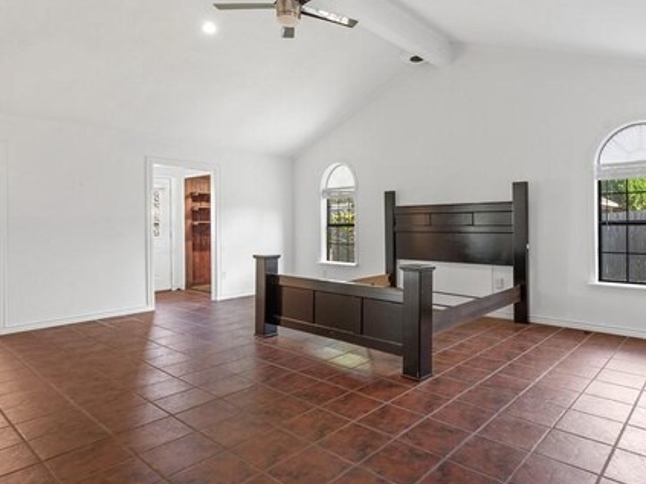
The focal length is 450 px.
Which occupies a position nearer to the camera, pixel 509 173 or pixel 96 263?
pixel 509 173

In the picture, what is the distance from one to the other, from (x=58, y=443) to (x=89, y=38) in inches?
143

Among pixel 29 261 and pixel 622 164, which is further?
pixel 29 261

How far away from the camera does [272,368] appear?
12.6 ft

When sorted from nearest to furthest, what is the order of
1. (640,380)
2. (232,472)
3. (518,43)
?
1. (232,472)
2. (640,380)
3. (518,43)

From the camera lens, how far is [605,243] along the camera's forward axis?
15.0 feet

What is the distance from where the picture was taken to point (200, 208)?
9156 mm

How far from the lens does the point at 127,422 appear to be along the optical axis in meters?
2.98

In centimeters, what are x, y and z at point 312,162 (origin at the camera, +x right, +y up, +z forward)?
(-14, 138, 794)

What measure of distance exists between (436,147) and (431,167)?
10.7 inches

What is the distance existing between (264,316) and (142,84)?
300 centimetres

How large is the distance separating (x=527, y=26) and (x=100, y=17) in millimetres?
3897

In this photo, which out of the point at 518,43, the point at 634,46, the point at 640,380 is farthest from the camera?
the point at 518,43

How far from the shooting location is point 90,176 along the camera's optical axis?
6.11 meters

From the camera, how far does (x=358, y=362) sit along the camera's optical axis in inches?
154

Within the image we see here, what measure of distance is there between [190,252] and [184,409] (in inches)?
247

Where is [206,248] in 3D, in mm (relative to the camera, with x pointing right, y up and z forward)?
(-2205, -121, 9276)

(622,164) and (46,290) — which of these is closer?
(622,164)

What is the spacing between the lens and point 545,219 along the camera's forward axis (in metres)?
4.91

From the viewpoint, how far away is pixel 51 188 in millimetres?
5813

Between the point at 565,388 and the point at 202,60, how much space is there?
4.87 m

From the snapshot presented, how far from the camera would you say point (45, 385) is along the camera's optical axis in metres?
3.76

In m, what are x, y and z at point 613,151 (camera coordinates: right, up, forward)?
(3.10, 0.97, 4.43)
